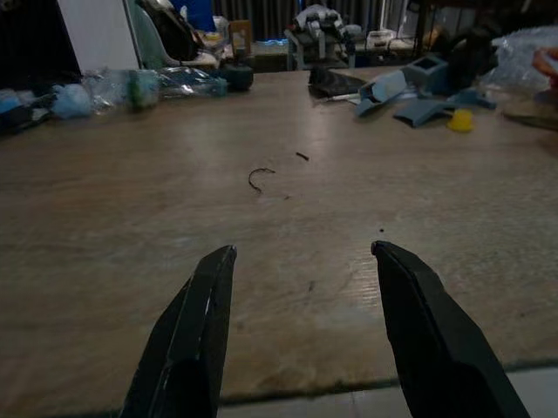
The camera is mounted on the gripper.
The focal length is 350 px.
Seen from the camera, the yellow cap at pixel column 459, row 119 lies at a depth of 409mm.
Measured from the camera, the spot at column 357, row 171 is 322mm away.
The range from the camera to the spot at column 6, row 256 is 231mm.
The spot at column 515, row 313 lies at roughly 175mm from the camera.
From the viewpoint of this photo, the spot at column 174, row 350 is 68mm away.
